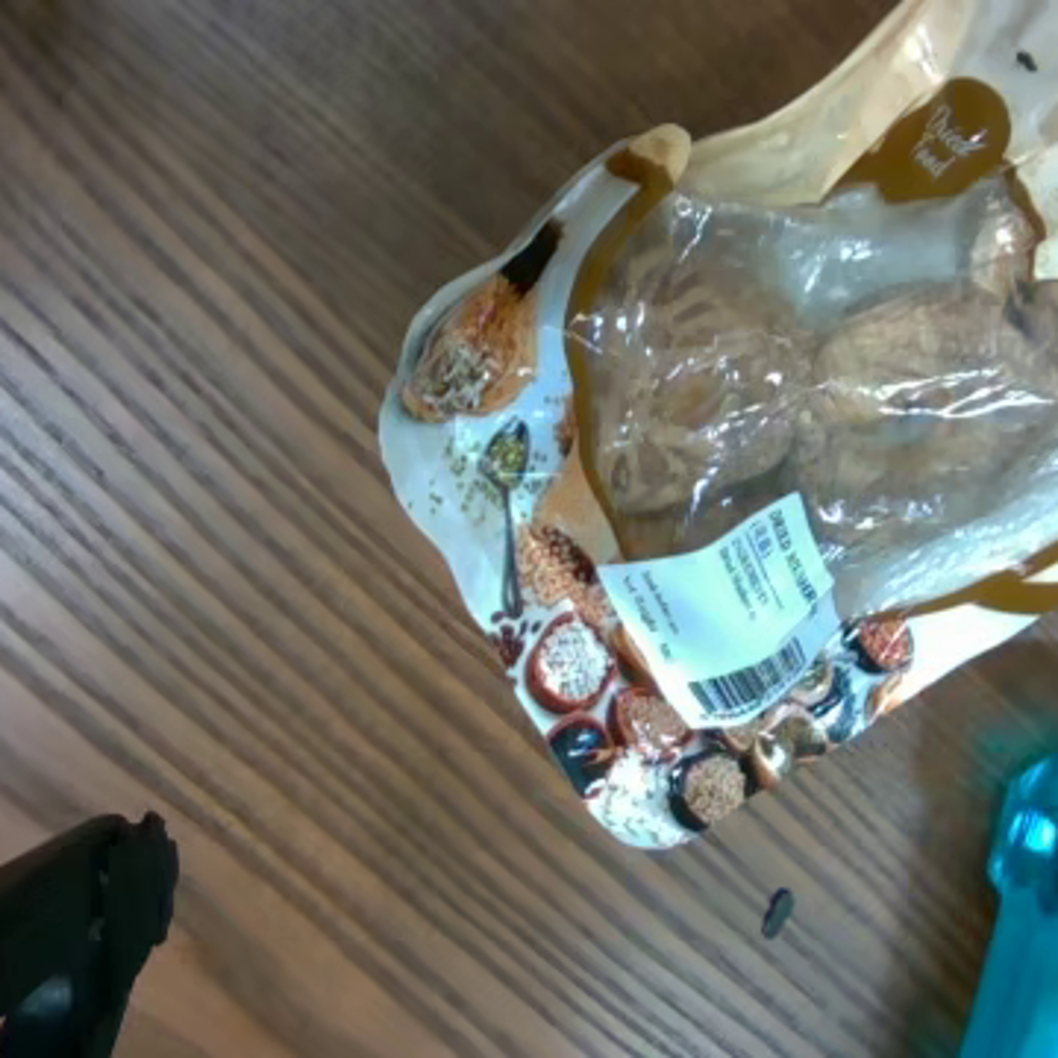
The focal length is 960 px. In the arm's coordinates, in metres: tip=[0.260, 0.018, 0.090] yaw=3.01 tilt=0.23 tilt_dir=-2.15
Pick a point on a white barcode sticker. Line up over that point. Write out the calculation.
White barcode sticker: pixel (727, 606)
Where the gripper would land: (580, 603)
Offset right in the picture: about 0.026 m
Offset up in the picture: about 0.001 m
Picture right, in the arm's axes = (cos(yaw), sin(yaw)) = (cos(3.01), sin(3.01)) = (-0.991, 0.131)
Picture up, in the arm's axes = (-sin(yaw), cos(yaw)) = (-0.131, -0.991)
Move = offset right * picture right + offset up * picture up = 0.026 * (-0.991, 0.131) + 0.001 * (-0.131, -0.991) = (-0.026, 0.002) m
Target = tip + move = (0.260, 0.018) + (-0.026, 0.002) = (0.234, 0.020) m
Distance to move = sqrt((-0.026)^2 + 0.002^2) = 0.026 m
Lined up to begin with (within 0.02 m)? 0.026 >= 0.02, so no
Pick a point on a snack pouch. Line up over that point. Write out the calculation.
Snack pouch: pixel (897, 339)
Where the gripper would land: (580, 603)
Offset right in the picture: about 0.051 m
Offset up in the picture: about 0.049 m
Picture right, in the arm's axes = (cos(yaw), sin(yaw)) = (cos(3.01), sin(3.01)) = (-0.991, 0.131)
Picture up, in the arm's axes = (-sin(yaw), cos(yaw)) = (-0.131, -0.991)
Move = offset right * picture right + offset up * picture up = 0.051 * (-0.991, 0.131) + 0.049 * (-0.131, -0.991) = (-0.057, -0.042) m
Target = tip + move = (0.260, 0.018) + (-0.057, -0.042) = (0.203, -0.024) m
Distance to move = sqrt((-0.057)^2 + (-0.042)^2) = 0.071 m
Lined up to begin with (within 0.02 m)? 0.071 >= 0.02, so no
